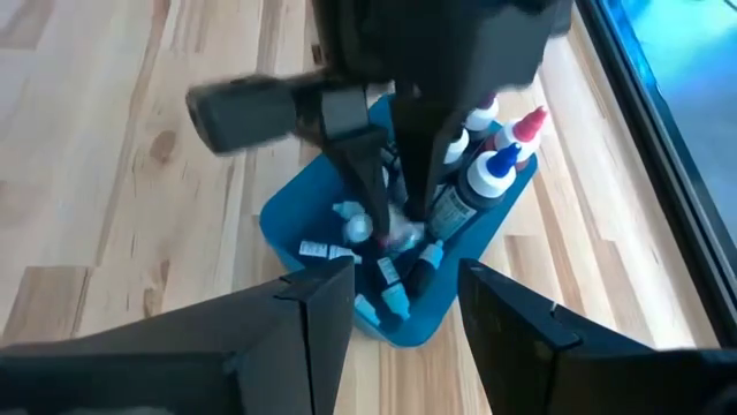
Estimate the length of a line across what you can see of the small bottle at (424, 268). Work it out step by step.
Actual span ≈ 5.2 cm
Endpoints: (408, 295), (443, 240)
Span in the image = √((443 − 408)² + (295 − 240)²) = 65 px
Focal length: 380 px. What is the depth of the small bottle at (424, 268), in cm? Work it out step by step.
Distance = focal length × actual span ÷ span in the image = 380 × 5.2 ÷ 65 = 30.4 cm
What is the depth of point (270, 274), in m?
0.28
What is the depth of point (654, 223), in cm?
36.4
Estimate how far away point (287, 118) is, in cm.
14.6
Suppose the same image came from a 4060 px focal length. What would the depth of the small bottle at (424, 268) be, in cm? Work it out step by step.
Distance = focal length × actual span ÷ span in the image = 4060 × 5.2 ÷ 65 = 324.8 cm
